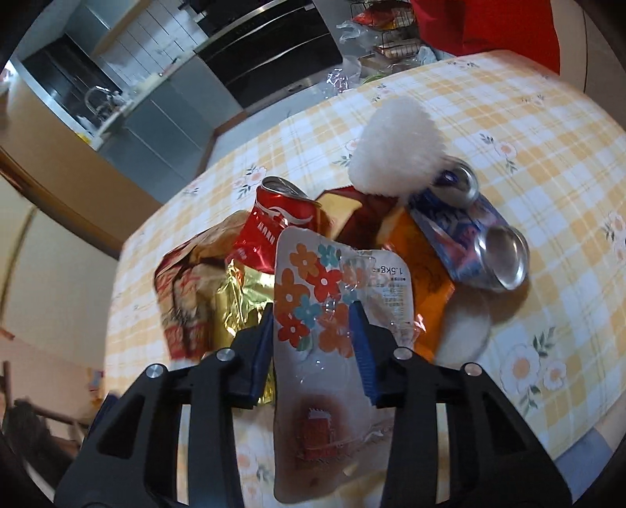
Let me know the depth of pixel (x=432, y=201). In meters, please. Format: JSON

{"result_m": 0.178}

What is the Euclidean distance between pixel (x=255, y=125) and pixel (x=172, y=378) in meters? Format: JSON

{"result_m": 1.899}

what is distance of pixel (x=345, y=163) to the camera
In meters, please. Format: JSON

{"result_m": 0.290}

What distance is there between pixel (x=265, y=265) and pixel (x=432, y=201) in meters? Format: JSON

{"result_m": 0.141}

